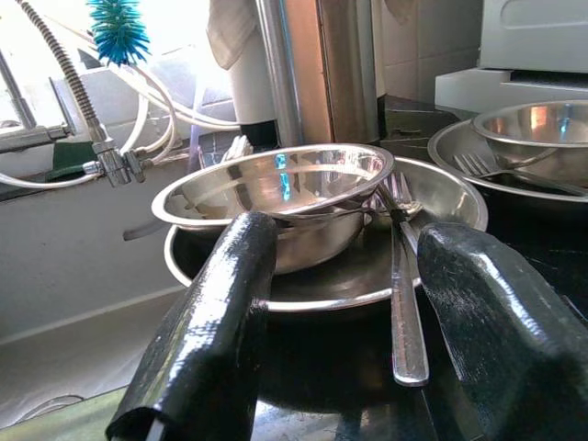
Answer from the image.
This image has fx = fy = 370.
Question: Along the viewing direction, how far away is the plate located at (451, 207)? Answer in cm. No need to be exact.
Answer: 22

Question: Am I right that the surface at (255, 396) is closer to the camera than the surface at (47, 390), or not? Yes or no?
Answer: Yes.

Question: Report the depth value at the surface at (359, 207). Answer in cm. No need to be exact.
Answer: 19

